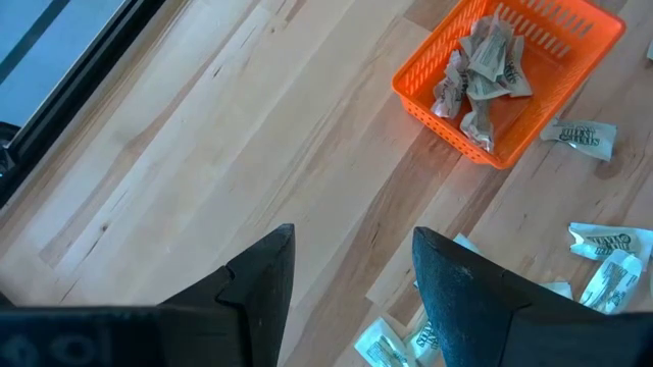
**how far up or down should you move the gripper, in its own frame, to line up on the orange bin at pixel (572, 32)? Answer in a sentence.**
In the end effector's frame, the orange bin's up/down displacement from the approach line is 8.4 cm up.

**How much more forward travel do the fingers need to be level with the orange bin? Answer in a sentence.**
The forward offset of the orange bin from the gripper's fingertips along the approach axis is 21.3 cm.

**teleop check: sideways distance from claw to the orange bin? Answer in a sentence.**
For the fingers to line up with the orange bin, the hand should shift 19.8 cm right.

